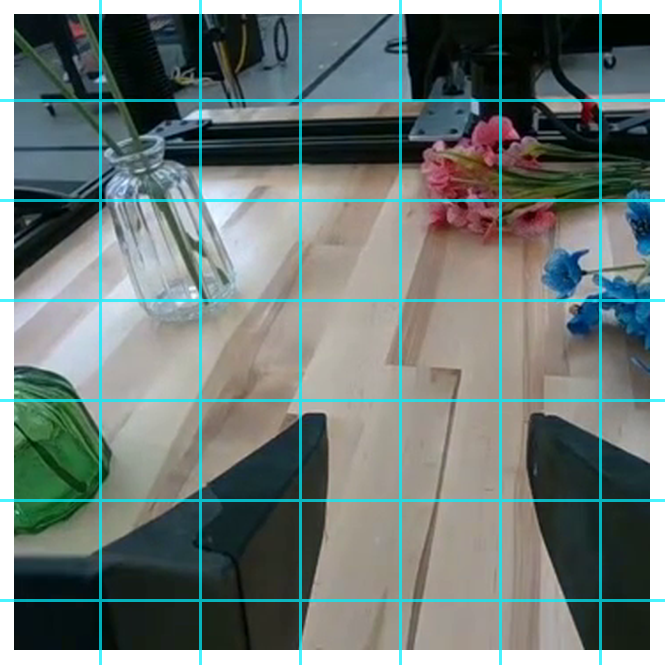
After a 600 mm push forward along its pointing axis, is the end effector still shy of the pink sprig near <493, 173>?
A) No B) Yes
A) No
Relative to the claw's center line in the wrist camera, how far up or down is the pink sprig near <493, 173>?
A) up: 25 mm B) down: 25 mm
A) up: 25 mm
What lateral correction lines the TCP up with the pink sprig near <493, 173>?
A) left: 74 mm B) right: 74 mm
B) right: 74 mm
